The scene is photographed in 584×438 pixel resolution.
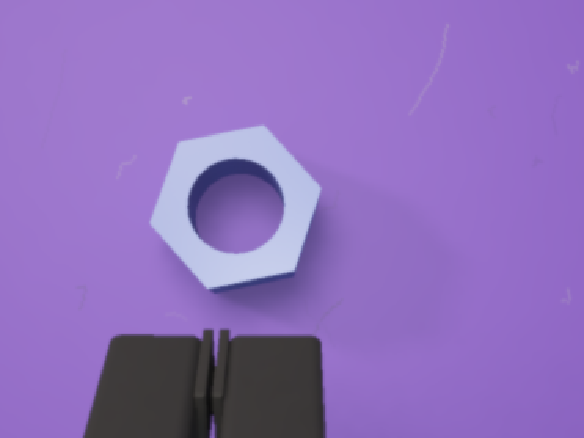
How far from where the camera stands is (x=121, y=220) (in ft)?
0.649

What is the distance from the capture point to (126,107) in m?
0.202

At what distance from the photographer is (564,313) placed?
195mm

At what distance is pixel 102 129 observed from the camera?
201 millimetres

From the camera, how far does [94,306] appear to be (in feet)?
0.639

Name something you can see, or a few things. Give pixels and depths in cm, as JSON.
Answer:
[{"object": "nut", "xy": [214, 167], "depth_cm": 18.6}]
